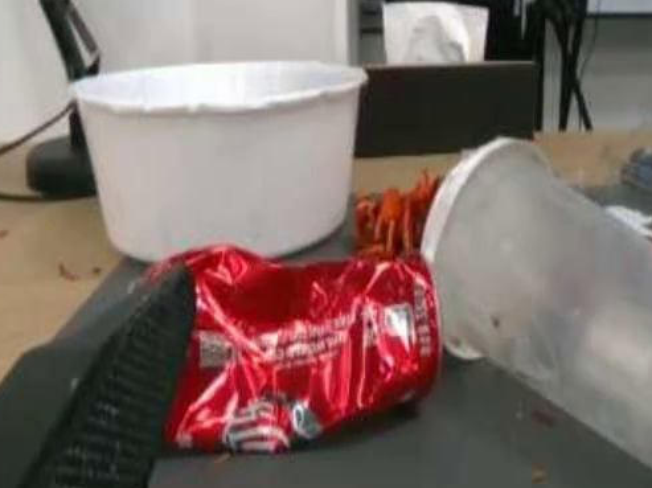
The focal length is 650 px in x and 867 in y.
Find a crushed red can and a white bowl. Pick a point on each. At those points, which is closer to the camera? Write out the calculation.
Crushed red can: at (300, 348), depth: about 27.8 cm
White bowl: at (213, 154), depth: about 41.3 cm
Depths: 27.8 < 41.3
Answer: crushed red can
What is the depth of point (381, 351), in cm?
27.6
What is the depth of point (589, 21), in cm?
268.5
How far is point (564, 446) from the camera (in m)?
0.271
